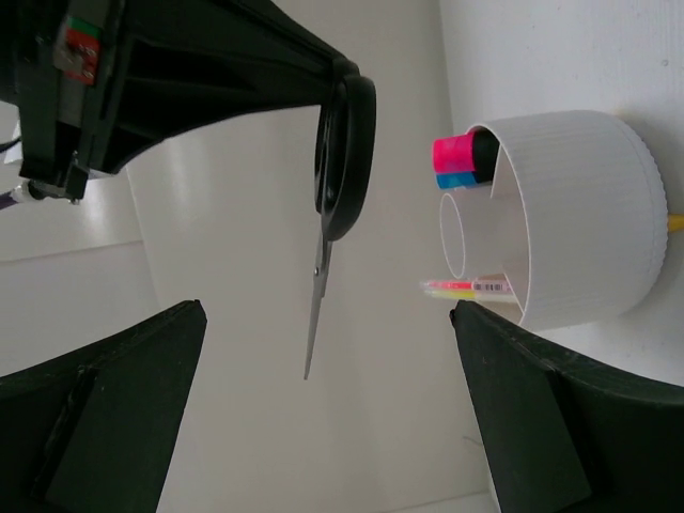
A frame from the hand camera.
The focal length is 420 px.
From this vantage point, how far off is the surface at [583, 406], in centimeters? ~6.9 centimeters
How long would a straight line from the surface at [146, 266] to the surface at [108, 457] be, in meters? ~0.708 meters
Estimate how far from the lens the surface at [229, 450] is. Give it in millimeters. ~795 millimeters
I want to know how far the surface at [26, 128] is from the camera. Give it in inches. ~5.5 inches
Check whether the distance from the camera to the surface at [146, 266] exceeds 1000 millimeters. no
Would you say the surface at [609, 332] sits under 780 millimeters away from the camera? yes
